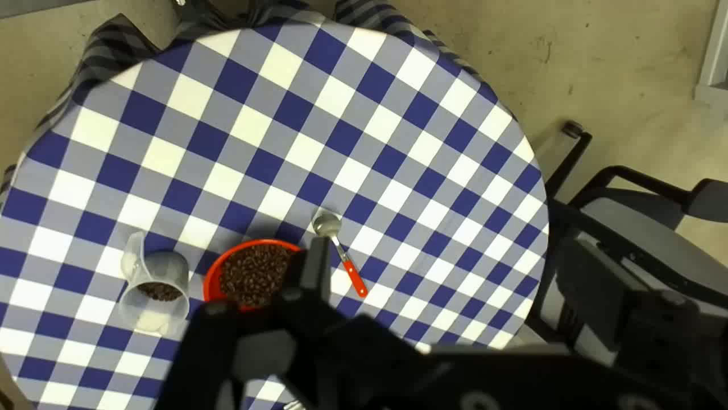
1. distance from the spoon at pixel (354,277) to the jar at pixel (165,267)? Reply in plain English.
The distance separating the spoon at pixel (354,277) and the jar at pixel (165,267) is roughly 11.1 inches.
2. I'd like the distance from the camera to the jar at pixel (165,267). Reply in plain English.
The camera is separated from the jar at pixel (165,267) by 22.4 inches.
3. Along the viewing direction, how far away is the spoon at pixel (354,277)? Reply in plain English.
The spoon at pixel (354,277) appears at a camera distance of 26.9 inches.
